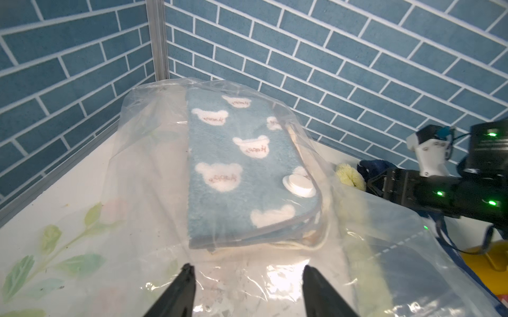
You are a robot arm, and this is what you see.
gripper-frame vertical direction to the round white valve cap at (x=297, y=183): down
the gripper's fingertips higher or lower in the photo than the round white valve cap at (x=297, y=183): lower
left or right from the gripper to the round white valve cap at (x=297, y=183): right
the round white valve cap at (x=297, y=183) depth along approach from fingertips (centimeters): 19.8
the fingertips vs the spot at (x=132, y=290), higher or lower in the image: higher
